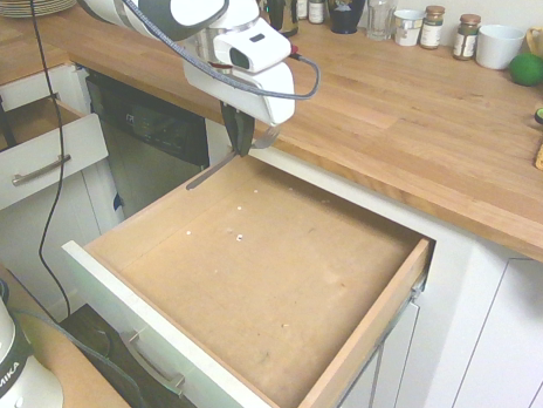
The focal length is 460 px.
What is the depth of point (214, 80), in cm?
64.3
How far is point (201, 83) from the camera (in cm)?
67.2
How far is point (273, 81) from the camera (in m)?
0.558
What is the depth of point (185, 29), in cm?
48.1
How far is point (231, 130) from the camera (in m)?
0.689
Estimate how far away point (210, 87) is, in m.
0.660
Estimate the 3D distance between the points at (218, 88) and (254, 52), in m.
0.120
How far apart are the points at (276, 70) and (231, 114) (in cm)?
13.1
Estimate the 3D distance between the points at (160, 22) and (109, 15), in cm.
8.7
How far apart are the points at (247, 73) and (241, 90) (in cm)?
4.8
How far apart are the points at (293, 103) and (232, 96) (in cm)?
9.1
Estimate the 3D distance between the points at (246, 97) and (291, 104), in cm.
6.3
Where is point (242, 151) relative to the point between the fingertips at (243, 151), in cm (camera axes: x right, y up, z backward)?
-0.1, 0.0, 1.7
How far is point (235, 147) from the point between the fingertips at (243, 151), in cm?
1.8
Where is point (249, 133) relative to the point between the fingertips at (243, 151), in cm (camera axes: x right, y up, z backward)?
1.0, 2.9, 2.9
